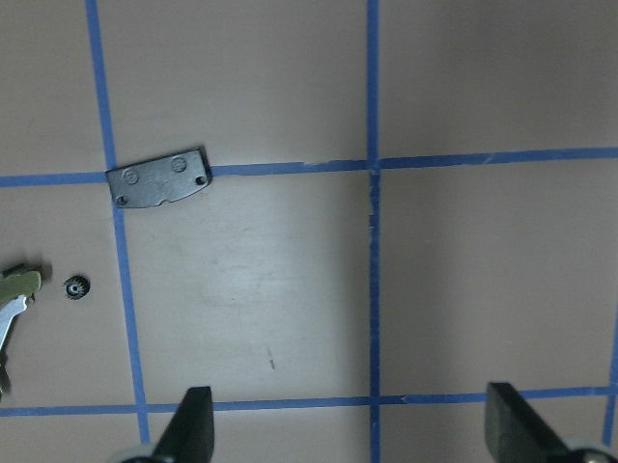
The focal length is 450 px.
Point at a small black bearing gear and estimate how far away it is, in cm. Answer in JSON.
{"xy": [75, 286], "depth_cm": 43.1}
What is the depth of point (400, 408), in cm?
45.9
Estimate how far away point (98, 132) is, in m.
0.41
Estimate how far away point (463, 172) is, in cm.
40.8
